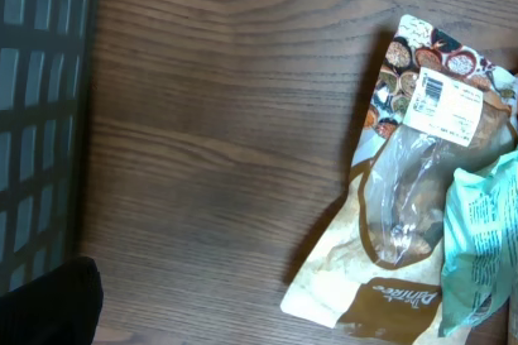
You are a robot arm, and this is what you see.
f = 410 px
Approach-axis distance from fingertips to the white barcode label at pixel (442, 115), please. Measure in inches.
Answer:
7.3 inches more.
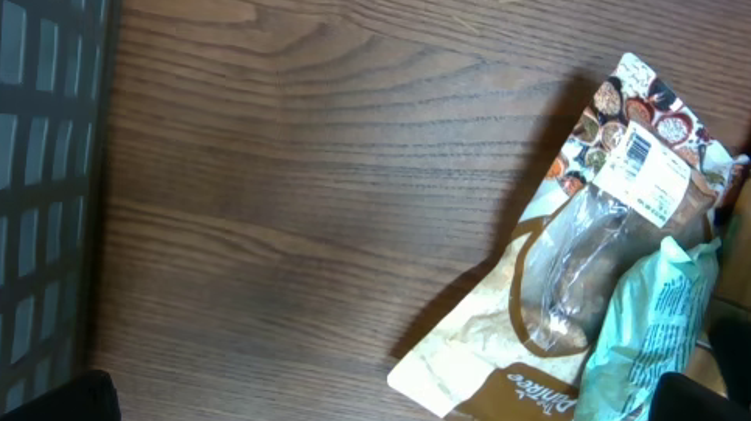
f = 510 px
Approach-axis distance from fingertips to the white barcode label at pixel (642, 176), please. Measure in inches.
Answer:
7.7 inches more.
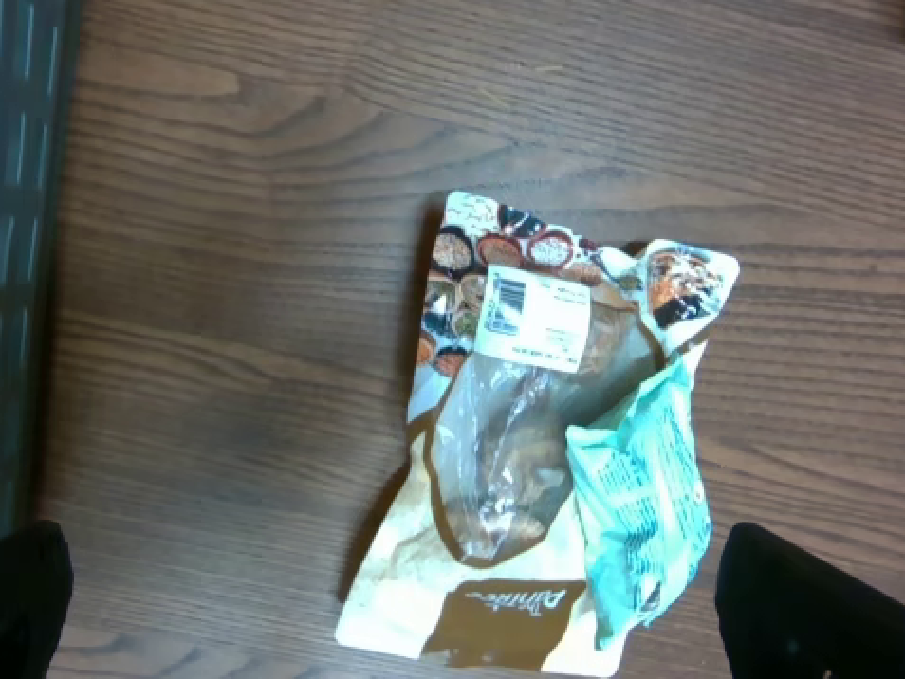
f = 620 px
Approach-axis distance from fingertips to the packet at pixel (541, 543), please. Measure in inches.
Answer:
5.9 inches more.
